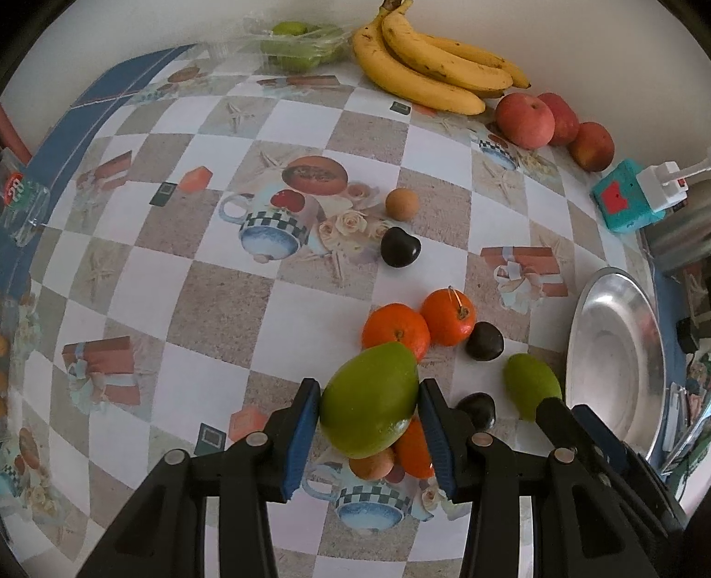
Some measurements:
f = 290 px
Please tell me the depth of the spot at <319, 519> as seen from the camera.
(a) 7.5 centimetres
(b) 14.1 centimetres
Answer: (b)
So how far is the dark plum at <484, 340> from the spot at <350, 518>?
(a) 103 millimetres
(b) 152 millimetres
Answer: (b)
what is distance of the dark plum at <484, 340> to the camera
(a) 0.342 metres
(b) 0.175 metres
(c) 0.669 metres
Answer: (b)
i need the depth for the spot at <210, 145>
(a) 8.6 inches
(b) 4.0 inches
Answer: (a)
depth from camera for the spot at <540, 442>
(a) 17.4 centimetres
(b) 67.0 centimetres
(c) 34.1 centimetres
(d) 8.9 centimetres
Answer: (a)
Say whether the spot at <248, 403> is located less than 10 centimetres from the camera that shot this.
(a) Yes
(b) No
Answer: (b)
